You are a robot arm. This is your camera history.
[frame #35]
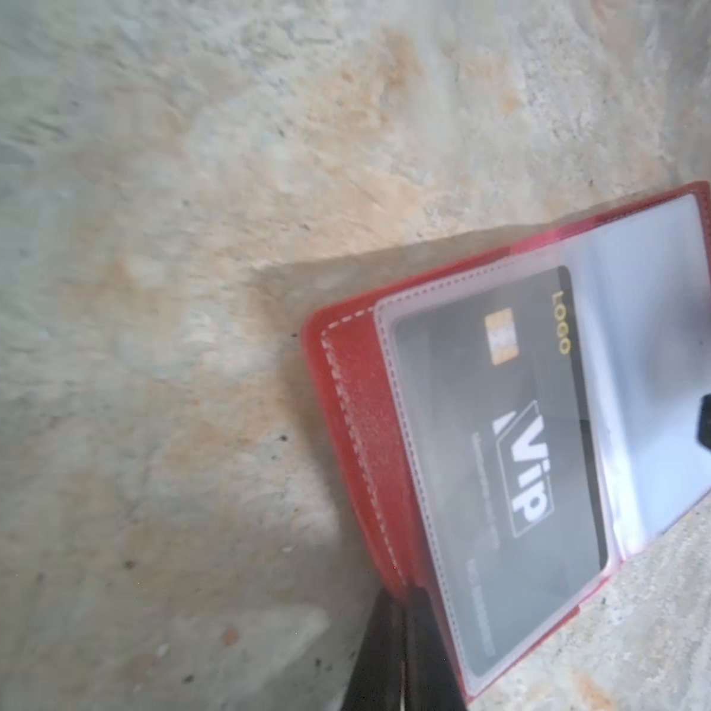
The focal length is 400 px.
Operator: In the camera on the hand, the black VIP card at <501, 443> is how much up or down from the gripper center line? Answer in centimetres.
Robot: Up 3 cm
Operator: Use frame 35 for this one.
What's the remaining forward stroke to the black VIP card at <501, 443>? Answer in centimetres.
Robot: ~2 cm
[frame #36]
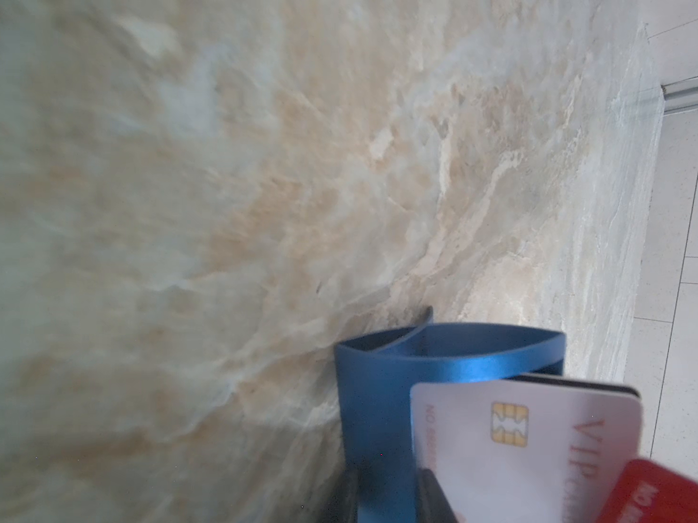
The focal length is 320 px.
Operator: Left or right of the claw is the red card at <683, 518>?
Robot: Right
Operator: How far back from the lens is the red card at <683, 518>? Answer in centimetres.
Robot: ~7 cm
